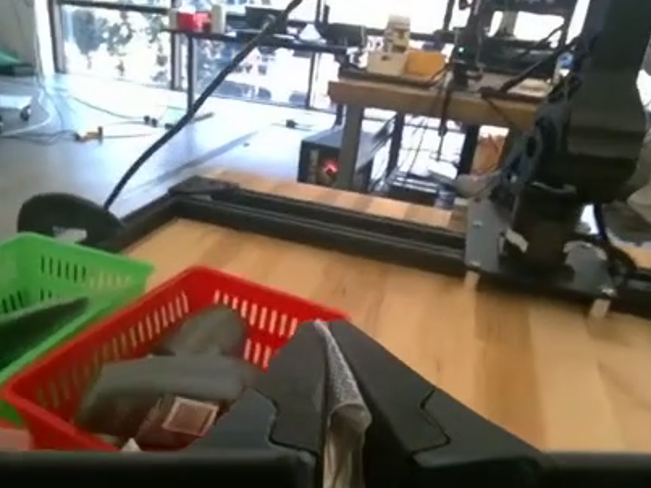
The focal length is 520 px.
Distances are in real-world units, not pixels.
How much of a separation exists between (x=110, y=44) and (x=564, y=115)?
4.944 meters

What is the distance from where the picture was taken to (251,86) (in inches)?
180.12

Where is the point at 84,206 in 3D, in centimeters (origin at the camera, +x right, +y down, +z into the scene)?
(-21.5, -3.4, 44.9)

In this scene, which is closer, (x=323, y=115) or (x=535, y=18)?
(x=535, y=18)

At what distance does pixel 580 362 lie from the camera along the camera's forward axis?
39.7 cm

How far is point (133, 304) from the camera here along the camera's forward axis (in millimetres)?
290

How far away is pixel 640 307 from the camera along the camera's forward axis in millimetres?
469

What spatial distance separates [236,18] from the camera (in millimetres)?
4050

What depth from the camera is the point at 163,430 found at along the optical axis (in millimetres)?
219

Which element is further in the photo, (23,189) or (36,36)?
(36,36)

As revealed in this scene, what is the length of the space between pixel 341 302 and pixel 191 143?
12.013 feet

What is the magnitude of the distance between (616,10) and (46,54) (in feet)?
17.389

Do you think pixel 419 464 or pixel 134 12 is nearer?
pixel 419 464

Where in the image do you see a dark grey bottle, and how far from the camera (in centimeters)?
(165, 383), 21.8 centimeters

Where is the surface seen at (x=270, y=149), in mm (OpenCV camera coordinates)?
(-423, -710, 3943)

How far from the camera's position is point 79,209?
450 mm

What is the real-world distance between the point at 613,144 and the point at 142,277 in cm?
36.6

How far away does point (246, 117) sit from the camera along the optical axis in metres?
4.666
